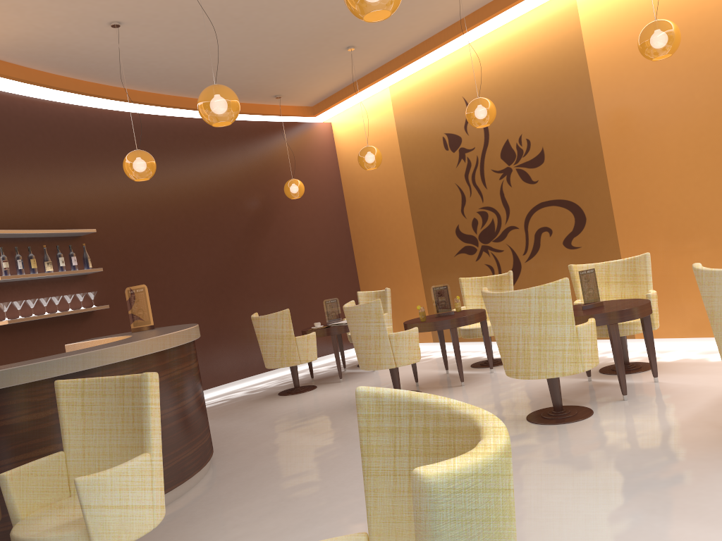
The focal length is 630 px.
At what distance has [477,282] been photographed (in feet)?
24.7

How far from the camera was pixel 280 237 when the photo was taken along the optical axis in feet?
31.0

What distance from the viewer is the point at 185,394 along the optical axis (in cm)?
444

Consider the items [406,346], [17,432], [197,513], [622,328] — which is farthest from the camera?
[406,346]

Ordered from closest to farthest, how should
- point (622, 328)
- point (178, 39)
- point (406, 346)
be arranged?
point (622, 328) → point (406, 346) → point (178, 39)

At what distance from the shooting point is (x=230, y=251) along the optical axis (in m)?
8.83

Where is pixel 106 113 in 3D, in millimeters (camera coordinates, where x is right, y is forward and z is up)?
(-3124, 7684, 1928)

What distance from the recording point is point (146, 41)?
641 cm

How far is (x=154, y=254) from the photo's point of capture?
7.95 m

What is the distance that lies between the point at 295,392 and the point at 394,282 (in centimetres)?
278

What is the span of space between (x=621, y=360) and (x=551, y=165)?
308cm

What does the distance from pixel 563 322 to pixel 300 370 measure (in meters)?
5.70

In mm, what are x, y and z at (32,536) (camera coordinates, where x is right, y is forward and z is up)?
(-1328, 2525, -1075)

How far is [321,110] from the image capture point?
9701 millimetres

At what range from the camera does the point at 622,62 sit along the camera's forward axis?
248 inches

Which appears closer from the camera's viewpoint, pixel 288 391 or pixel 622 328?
pixel 622 328

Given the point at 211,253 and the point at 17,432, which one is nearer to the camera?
the point at 17,432

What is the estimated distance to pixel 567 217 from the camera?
704 cm

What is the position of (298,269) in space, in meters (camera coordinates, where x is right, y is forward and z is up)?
(-0.96, 9.59, 0.02)

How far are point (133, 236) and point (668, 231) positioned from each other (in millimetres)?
6054

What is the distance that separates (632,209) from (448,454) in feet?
19.1

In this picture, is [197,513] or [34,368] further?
[197,513]

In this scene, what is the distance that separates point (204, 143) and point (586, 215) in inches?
204
